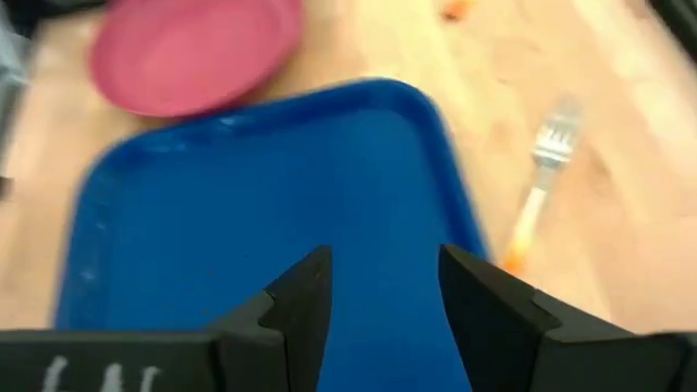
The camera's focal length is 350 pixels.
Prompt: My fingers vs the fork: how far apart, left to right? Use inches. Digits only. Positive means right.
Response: 6.7

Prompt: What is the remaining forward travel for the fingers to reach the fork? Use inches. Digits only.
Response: 8.3

